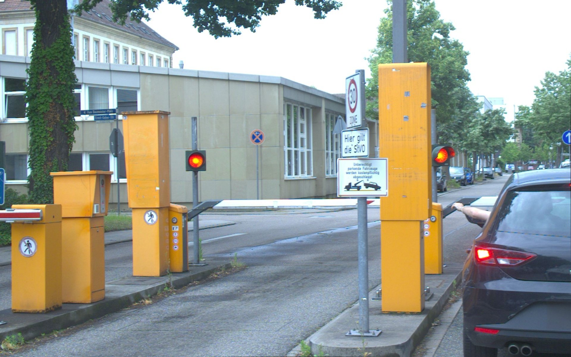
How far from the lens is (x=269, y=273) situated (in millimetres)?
14232

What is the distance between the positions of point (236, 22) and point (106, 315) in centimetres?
1776

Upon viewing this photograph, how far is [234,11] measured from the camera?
88.9ft

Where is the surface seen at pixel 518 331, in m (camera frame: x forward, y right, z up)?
(6.48, 1.49, -0.99)

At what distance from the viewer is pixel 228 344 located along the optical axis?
8.58 metres

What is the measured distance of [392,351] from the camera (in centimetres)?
749

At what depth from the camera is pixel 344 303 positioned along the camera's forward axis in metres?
10.9

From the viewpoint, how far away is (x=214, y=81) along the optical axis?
39.6 meters

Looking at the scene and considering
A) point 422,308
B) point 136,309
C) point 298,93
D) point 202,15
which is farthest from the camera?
point 298,93

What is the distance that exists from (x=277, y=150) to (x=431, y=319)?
3011 cm

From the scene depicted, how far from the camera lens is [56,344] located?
8887 millimetres

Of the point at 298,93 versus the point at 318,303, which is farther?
the point at 298,93

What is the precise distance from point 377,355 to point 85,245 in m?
3.98

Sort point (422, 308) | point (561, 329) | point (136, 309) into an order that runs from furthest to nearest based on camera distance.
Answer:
point (136, 309), point (422, 308), point (561, 329)

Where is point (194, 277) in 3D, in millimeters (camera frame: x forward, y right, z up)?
(12930, -1132, -1292)

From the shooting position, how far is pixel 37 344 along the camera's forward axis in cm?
877

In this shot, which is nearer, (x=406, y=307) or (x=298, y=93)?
(x=406, y=307)

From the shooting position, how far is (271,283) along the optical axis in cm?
1309

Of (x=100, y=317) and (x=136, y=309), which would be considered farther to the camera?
(x=136, y=309)

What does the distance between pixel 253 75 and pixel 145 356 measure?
31.4m

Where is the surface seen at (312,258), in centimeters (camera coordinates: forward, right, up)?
(1637, 46, -134)

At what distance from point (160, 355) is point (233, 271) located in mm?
6138

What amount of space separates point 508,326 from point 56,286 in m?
4.76
